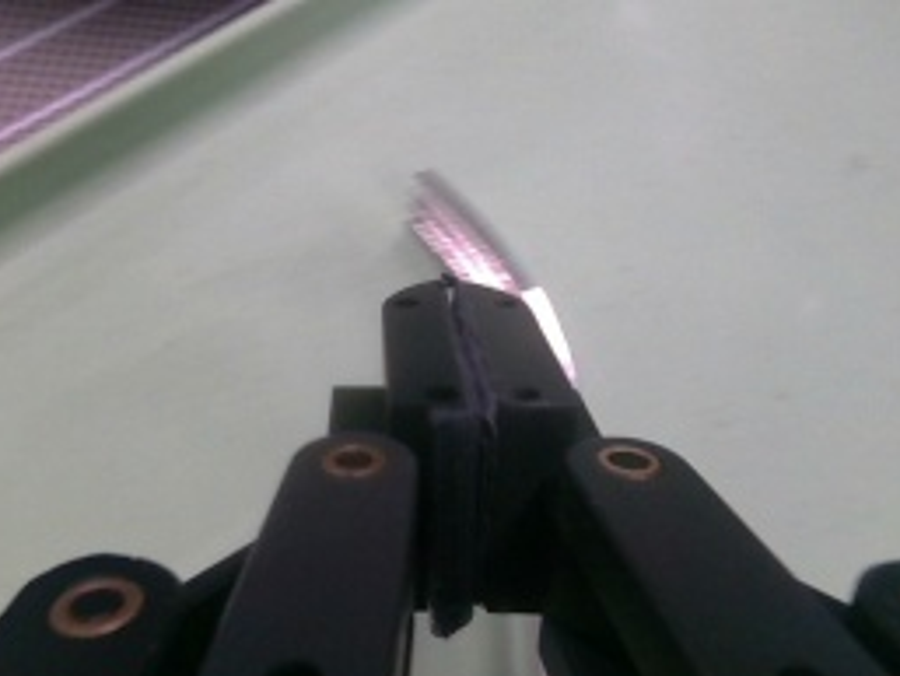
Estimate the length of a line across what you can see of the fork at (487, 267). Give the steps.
Real size ≈ 4.0 cm
Edge pixels: (413, 193), (569, 349)
Size in the image = √((569 − 413)² + (349 − 193)²) = 221 px
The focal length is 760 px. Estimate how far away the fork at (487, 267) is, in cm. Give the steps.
Distance = focal length × real size / size in the image = 760 × 4.0 / 221 = 13.8 cm
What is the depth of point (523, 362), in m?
0.089
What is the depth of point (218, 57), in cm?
12.4
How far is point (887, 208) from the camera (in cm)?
16.2
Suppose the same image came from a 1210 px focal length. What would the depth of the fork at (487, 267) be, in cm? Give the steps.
Distance = focal length × real size / size in the image = 1210 × 4.0 / 221 = 21.9 cm
